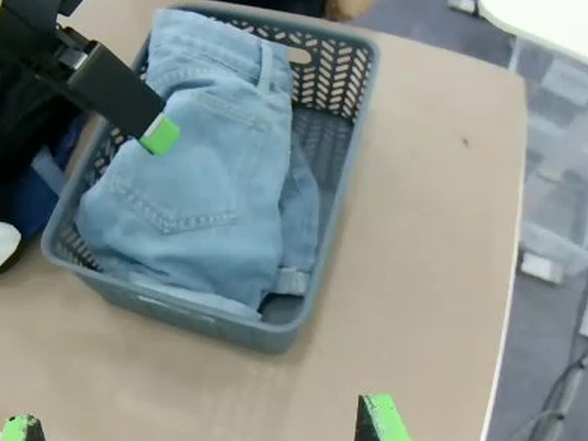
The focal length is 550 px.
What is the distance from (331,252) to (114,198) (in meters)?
0.225

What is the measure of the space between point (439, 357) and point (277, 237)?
0.639 ft

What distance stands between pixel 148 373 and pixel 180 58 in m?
0.293

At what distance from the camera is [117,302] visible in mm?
489

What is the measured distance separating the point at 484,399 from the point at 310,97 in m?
0.366

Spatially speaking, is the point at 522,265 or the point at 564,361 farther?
the point at 522,265

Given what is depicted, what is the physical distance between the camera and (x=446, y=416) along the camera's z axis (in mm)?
481

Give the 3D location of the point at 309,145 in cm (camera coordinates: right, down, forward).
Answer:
(1.7, -8.2, 60.0)

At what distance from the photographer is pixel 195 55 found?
1.561 feet

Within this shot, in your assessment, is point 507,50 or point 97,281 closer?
point 97,281

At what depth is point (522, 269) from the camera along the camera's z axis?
4.970 ft

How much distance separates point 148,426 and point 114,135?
0.893 feet

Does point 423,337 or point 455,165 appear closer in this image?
point 423,337

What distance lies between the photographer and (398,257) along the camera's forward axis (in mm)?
549

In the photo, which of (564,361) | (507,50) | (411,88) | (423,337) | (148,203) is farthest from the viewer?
(507,50)

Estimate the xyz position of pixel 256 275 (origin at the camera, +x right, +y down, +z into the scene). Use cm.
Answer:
(-3.2, 4.8, 47.2)

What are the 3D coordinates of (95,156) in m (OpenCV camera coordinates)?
(-0.172, -0.059, 0.457)

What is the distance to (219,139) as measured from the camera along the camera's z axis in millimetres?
470

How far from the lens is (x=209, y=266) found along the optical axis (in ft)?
1.480

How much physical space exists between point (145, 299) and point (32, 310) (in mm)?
165

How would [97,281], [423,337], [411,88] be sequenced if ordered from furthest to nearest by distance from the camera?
[411,88] > [423,337] > [97,281]

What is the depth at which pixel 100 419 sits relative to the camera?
466mm

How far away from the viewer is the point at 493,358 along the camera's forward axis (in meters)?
0.506
